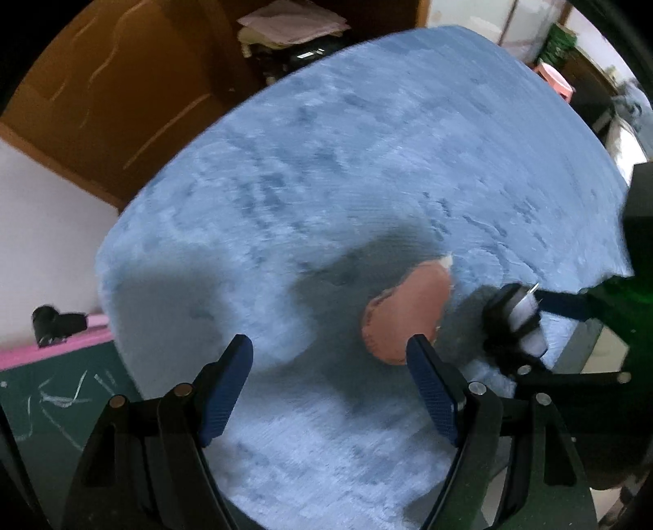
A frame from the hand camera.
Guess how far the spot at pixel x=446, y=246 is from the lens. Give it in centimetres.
16.1 centimetres.
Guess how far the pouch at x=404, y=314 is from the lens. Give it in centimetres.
14.2 centimetres.
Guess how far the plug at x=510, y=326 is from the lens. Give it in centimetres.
11.7 centimetres.
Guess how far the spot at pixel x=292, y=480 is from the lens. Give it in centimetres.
14.0 centimetres.
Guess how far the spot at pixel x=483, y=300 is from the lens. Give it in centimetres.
15.2 centimetres.
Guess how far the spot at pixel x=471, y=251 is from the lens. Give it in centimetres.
15.8 centimetres.
